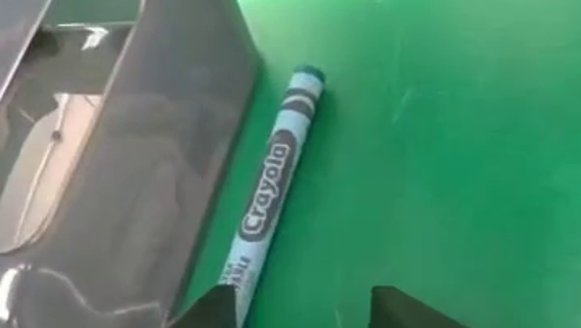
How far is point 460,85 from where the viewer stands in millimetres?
128

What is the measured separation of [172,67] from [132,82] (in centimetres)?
1.3

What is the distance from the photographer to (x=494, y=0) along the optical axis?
0.445ft

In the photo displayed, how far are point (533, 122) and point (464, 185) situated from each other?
0.020 meters

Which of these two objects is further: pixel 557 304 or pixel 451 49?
pixel 451 49

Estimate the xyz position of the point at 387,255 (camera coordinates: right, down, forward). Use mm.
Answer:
(21, 20, 114)

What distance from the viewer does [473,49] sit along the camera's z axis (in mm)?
131

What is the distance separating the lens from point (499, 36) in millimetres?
131

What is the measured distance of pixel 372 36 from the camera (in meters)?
0.144

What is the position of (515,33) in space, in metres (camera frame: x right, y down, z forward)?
(0.052, -0.030, 0.129)

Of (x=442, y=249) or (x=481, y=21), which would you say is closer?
(x=442, y=249)

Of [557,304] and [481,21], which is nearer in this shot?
[557,304]

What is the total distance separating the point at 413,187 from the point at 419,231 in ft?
0.035

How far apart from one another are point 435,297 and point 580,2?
0.076 meters

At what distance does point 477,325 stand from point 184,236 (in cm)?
6.8

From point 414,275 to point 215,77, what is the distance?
6.6cm

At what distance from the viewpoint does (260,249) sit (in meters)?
0.119

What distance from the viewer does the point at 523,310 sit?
3.94 inches

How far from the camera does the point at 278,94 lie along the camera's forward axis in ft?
0.477

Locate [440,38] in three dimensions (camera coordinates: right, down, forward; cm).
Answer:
(3.7, -3.1, 13.6)

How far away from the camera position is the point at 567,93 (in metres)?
0.118
